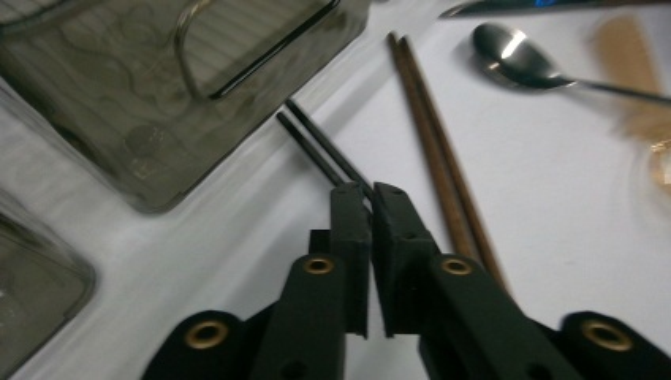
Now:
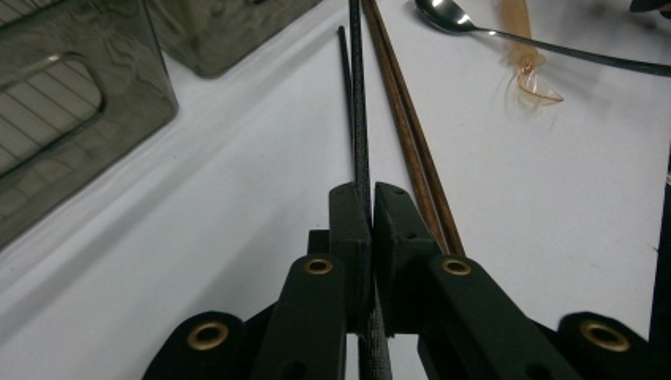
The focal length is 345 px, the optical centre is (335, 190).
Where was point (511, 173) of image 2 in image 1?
out of view
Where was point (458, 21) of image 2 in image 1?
[543, 76]
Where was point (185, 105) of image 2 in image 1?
[112, 269]
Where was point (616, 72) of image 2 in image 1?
out of view
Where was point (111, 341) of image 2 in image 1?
out of view
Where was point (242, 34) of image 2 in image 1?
[201, 143]
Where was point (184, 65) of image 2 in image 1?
[118, 192]
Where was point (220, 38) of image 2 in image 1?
[158, 165]
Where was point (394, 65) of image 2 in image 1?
[450, 160]
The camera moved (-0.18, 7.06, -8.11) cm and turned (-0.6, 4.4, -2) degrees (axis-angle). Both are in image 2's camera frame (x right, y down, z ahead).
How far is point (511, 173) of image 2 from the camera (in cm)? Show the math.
In image 1: out of view, so can't triangulate
Depth ≈ 20.6 cm
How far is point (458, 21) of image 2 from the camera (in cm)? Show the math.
In image 1: (543, 76)
Lens distortion: small
Corrected for the turn = (543, 76) rotated by (0.6, -4.4, 2) degrees = (513, 83)
Parallax in y = 83 - 21 = 62 px
Pixels from centre = 83 - 190 = -107 px
Depth = (focal length * move down - pixels from centre * move ahead) / parallax = (345 * 7.06 - (-107) * (-8.11)) / 62 = (2435.7 - 867.77) / 62 = 1567.93 / 62 = 25.3 cm
